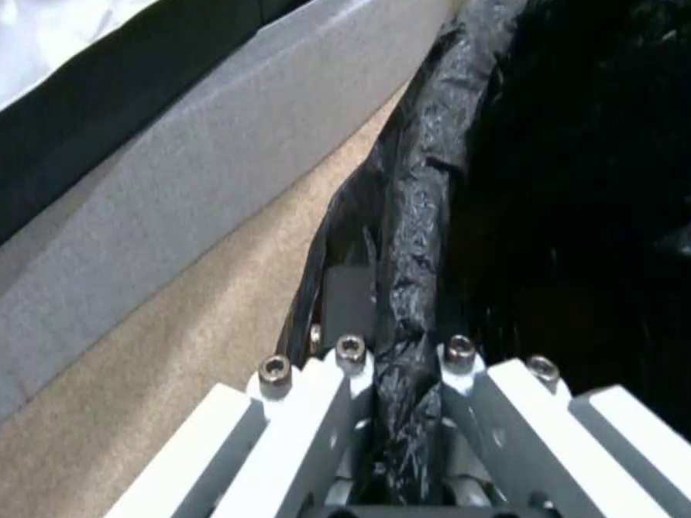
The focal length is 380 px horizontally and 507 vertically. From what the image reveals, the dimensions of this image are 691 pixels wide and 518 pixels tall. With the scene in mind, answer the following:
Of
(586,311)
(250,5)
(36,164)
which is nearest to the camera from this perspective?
(586,311)

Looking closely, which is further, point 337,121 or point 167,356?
point 337,121

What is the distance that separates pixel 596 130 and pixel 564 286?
7.6 centimetres

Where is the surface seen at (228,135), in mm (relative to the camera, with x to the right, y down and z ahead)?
(-141, -112, 455)

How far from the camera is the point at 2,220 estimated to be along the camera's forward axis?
0.934 feet

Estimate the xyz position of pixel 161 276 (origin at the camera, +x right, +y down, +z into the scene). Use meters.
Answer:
(-0.235, 0.017, 0.480)

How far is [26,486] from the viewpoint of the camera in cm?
38.1

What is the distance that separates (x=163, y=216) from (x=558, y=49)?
413 millimetres

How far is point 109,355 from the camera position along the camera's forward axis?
451mm

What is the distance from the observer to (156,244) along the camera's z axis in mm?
450

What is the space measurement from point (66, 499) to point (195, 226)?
255mm

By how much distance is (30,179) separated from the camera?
0.29 meters

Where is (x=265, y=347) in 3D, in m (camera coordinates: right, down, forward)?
(-0.098, 0.082, 0.466)

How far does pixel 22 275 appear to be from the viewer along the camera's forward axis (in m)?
0.34

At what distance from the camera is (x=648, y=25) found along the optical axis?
16.2cm

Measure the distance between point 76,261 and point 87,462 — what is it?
0.526ft

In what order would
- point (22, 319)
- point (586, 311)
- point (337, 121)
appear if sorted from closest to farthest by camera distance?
point (586, 311)
point (22, 319)
point (337, 121)

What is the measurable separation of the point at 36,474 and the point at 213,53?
0.38 meters

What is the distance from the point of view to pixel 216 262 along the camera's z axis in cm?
52.1

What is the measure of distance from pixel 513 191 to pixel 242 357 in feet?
1.17

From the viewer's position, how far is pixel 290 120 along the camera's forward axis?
0.52 m

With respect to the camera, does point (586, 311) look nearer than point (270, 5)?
Yes

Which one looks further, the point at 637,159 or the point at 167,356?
the point at 167,356
